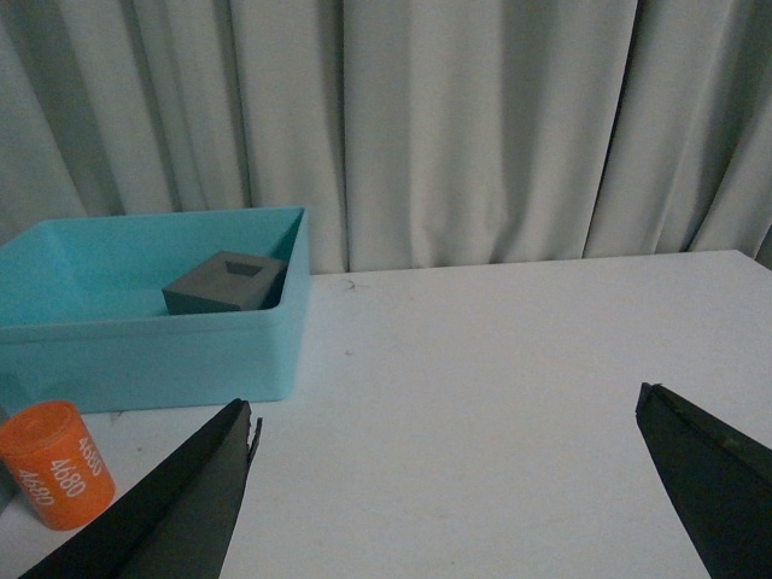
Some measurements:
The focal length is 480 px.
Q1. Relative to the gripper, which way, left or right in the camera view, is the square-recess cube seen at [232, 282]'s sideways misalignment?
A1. left

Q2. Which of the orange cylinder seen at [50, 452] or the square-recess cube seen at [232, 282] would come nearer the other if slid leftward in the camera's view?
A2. the square-recess cube

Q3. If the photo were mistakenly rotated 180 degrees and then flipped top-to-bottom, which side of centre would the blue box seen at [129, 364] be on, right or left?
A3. right

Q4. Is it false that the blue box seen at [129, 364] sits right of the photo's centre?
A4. yes

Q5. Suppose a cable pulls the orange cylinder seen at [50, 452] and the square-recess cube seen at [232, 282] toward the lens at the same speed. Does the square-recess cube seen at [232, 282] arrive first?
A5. no

